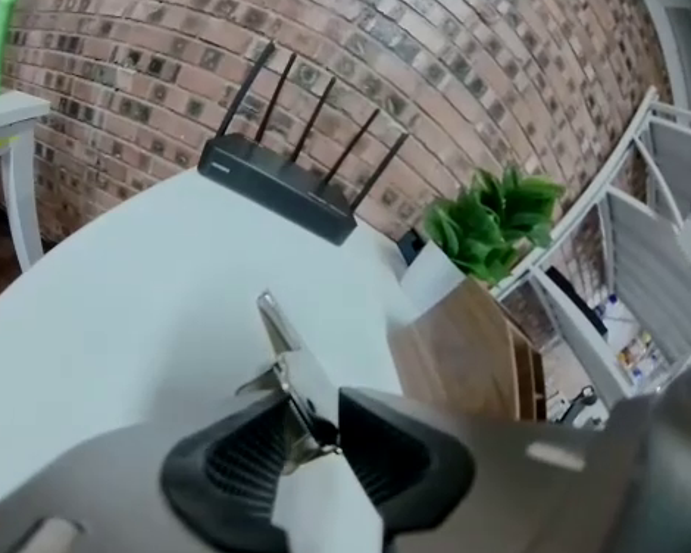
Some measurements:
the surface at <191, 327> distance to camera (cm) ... 11.6
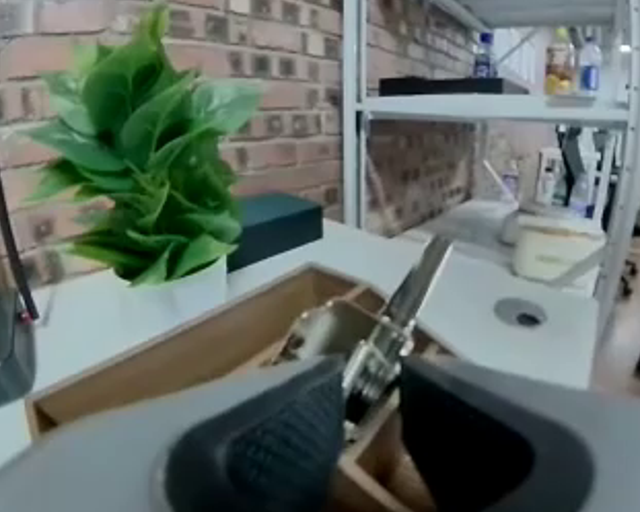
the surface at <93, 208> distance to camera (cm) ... 43.1
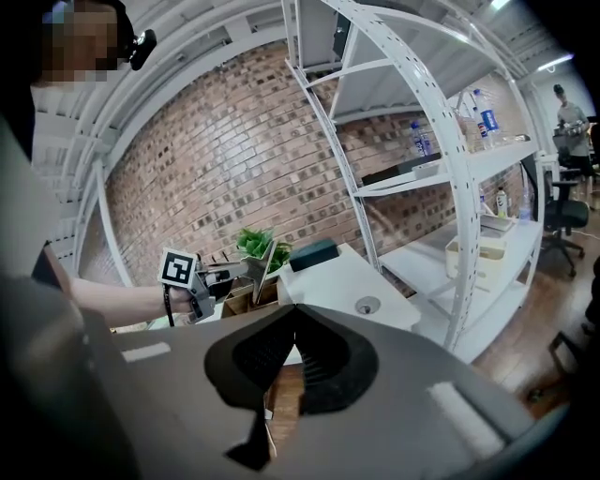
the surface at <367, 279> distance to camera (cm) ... 40.9
